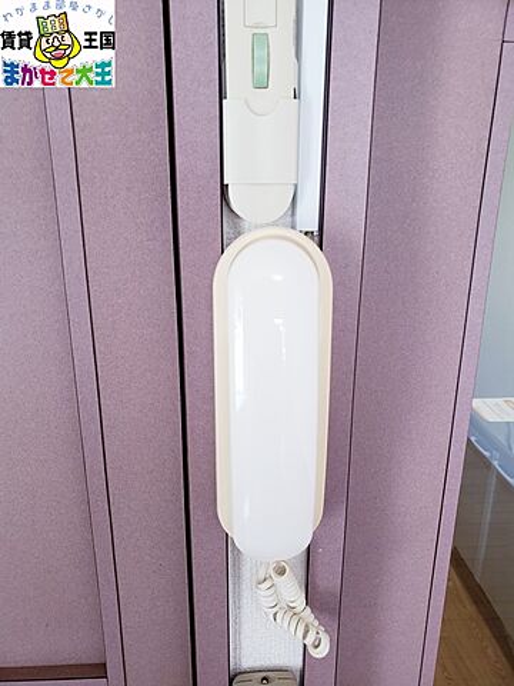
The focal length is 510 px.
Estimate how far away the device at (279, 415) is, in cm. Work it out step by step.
Edges: (274, 227), (274, 622)
Actual span ≈ 26.7 cm
Span in pixels = 622 - 227 = 395 px
Distance = focal length · actual span / span in pixels = 510 · 26.7 / 395 = 34.5 cm
